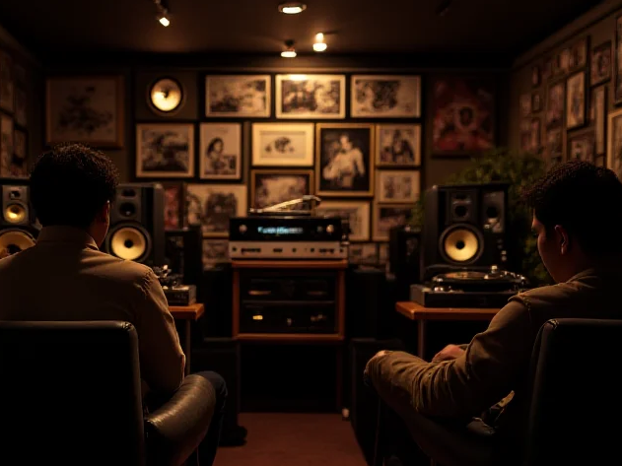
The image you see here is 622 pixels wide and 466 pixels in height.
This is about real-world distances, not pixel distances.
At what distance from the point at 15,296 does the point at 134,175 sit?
3.71 m

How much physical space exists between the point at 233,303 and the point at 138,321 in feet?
7.09

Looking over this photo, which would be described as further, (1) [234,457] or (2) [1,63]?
(2) [1,63]

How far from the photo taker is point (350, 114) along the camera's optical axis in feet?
16.2

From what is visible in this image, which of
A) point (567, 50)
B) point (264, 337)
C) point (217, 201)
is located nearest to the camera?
point (264, 337)

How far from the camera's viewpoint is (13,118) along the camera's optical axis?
4.32 metres

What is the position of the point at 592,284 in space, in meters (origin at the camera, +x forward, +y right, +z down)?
(1.27, 0.54, 0.10)

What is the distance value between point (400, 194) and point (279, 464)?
2.64 metres

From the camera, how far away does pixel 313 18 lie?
13.3 ft

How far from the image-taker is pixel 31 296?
131 centimetres

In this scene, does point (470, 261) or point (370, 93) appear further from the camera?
point (370, 93)

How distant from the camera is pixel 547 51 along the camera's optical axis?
14.5 ft

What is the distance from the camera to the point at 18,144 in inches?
174

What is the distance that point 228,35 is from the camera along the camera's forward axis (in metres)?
4.40

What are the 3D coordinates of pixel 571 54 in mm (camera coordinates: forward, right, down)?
(4092, 1592, -1091)

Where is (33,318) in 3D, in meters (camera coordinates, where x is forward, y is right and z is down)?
(1.31, -0.57, 0.18)

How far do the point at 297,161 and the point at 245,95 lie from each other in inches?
24.7

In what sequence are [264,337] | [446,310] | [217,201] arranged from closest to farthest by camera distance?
1. [446,310]
2. [264,337]
3. [217,201]

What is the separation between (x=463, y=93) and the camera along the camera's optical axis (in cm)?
498

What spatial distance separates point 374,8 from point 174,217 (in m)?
2.11

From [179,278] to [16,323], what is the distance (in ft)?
6.70

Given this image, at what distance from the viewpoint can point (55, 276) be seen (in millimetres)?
1319

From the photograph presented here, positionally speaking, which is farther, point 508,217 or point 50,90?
point 50,90
